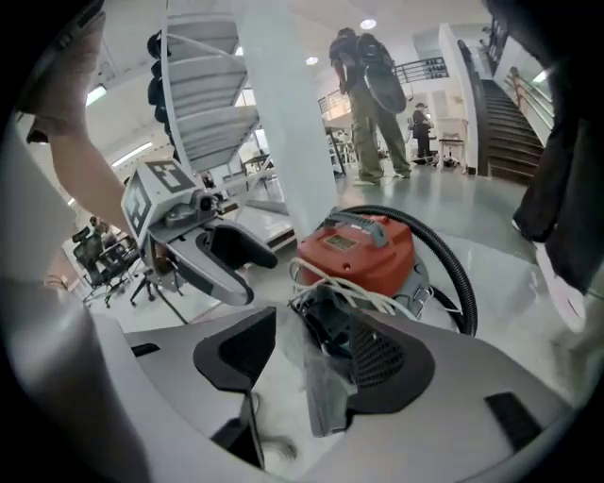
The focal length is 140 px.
How far is the point at <350, 243> from me, looking through this camera? No need to be exact.
Answer: 10 inches
Now find how far the point at <323, 284> is from the point at <350, 243>. No need to be exact.
Answer: 4 inches
Work out how far the point at <378, 290> is from the camera's viewpoint. No need to be exact.
Answer: 8 inches
Pick the farther one: the point at <275, 208> or the point at <314, 279>.
Answer: The point at <275, 208>
Find the distance between the point at <323, 284> and the camera. No need to be exact.
Answer: 8 inches
Which is the far one, the point at <268, 272> or the point at <335, 236>?
Answer: The point at <268, 272>
